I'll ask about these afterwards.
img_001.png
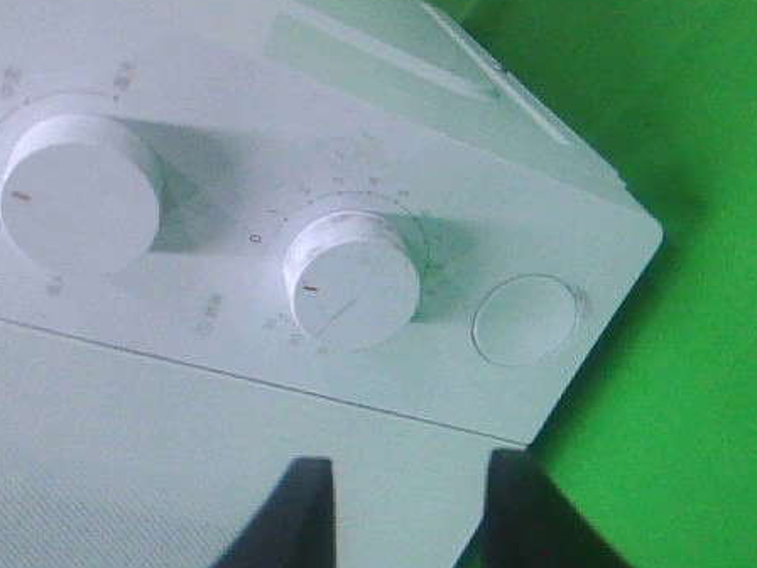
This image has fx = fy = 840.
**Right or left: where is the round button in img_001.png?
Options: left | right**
right

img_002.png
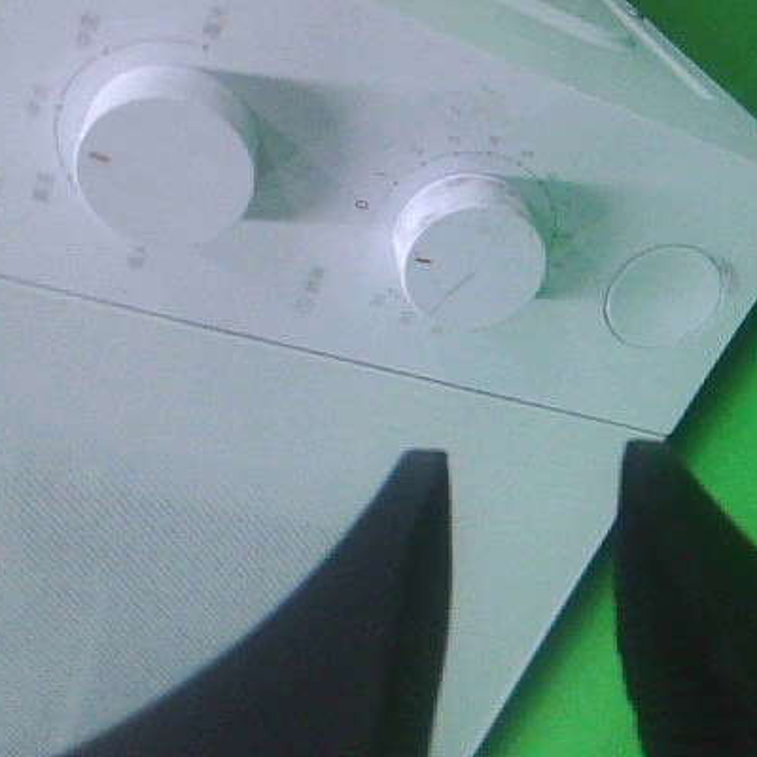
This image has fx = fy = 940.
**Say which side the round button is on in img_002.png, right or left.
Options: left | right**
right

